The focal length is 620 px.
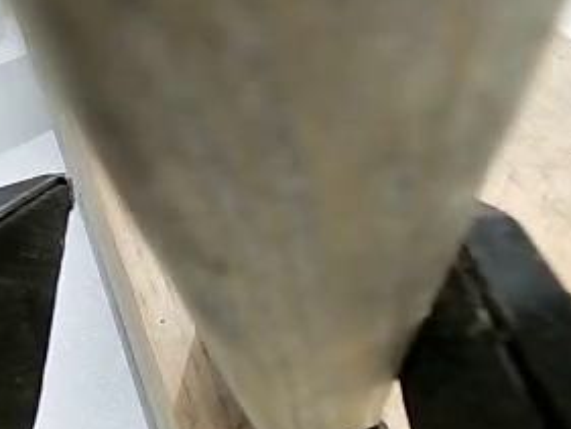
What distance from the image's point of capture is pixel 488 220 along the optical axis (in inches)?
2.97

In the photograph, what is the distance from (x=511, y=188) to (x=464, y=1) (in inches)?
4.52

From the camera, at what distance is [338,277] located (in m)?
0.062

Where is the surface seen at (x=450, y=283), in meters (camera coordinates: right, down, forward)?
(0.018, 0.007, 0.070)

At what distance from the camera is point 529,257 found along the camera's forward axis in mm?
71

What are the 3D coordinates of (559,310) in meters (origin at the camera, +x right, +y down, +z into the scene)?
(0.027, 0.009, 0.066)

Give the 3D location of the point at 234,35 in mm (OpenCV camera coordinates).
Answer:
(-3, -12, 39)

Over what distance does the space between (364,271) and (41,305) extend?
4.8cm

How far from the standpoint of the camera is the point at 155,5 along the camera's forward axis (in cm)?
3.6

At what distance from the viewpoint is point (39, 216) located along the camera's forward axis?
0.082m

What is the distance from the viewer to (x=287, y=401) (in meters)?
0.085

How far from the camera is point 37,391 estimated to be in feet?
0.272

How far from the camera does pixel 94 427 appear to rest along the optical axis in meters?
0.130

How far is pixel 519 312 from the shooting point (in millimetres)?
65
